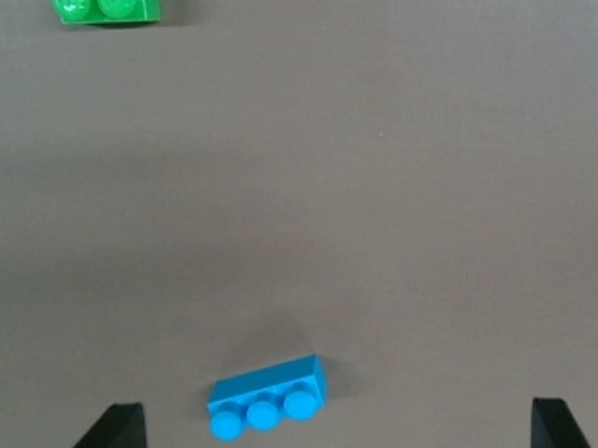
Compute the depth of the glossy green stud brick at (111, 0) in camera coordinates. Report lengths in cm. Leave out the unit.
46.2
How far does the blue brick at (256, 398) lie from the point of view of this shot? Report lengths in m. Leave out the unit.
0.545
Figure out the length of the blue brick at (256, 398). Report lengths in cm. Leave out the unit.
9.8
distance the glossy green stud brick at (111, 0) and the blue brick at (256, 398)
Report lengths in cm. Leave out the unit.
33.5
